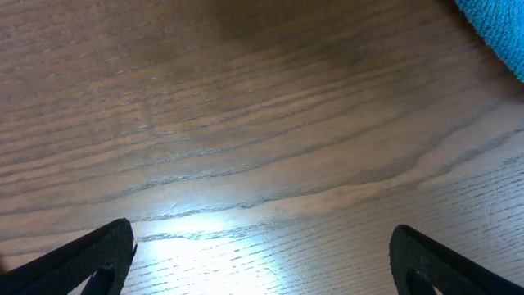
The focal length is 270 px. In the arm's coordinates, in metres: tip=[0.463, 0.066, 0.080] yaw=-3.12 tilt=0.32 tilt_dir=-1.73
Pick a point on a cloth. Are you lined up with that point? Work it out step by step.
Cloth: at (495, 15)
Where the gripper would land: (252, 182)
Gap right in the picture ≈ 0.149 m
Gap up in the picture ≈ 0.108 m
Picture right, in the arm's axes = (cos(yaw), sin(yaw)) = (cos(-3.12), sin(-3.12)) = (-1.000, -0.022)
Picture up, in the arm's axes = (-sin(yaw), cos(yaw)) = (0.022, -1.000)
Move = gap right × picture right + gap up × picture up = 0.149 × (-1.000, -0.022) + 0.108 × (0.022, -1.000) = (-0.147, -0.111) m
Goal = tip + move = (0.463, 0.066) + (-0.147, -0.111) = (0.316, -0.045) m
Length of the move = √((-0.147)² + (-0.111)²) = 0.184 m
Lined up (within 0.02 m)? 0.184 ≥ 0.02, so no
